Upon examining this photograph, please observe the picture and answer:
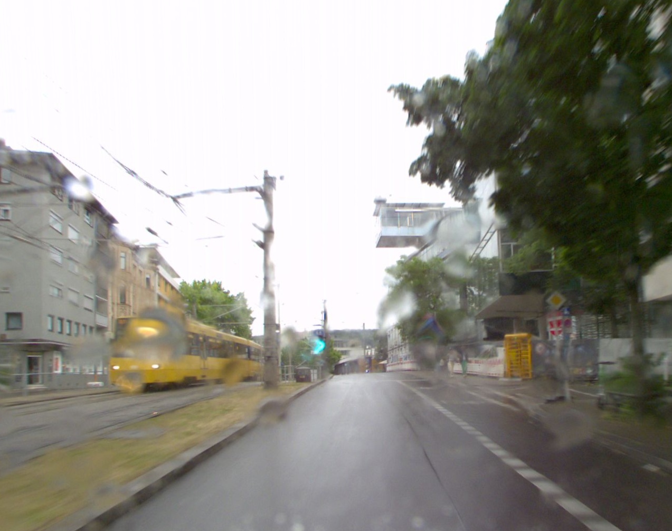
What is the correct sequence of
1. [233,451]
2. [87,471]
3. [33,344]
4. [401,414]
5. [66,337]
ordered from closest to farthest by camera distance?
1. [87,471]
2. [233,451]
3. [401,414]
4. [33,344]
5. [66,337]

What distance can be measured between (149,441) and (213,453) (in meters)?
1.12

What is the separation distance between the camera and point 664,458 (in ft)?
20.6

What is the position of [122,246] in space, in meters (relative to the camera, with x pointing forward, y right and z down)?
(59.62, -23.70, -1.76)

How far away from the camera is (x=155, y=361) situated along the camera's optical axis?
22.9 metres

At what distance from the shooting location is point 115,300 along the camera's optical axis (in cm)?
5773

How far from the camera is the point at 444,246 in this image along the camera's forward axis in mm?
68160

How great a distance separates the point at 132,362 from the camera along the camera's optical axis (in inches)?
900

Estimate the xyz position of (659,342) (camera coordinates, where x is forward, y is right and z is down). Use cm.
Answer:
(2078, 1377, 321)

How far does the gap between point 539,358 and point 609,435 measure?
57.0ft

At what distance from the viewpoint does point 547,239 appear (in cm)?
1062

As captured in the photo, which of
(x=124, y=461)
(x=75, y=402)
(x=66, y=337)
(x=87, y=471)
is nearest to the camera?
(x=87, y=471)

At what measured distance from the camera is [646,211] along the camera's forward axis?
429 inches

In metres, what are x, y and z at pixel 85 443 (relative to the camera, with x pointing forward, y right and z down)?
(7.92, -3.91, 2.77)

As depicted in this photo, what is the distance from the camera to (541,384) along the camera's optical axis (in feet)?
71.9

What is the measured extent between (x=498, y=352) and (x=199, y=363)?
16.3 m

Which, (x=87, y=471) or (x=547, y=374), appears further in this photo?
(x=547, y=374)

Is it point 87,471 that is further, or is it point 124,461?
point 124,461

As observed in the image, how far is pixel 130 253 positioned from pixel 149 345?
133ft

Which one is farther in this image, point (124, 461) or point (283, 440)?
point (283, 440)

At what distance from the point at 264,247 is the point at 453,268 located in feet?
104

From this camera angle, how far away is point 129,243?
2365 inches

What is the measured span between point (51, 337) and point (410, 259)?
101 ft
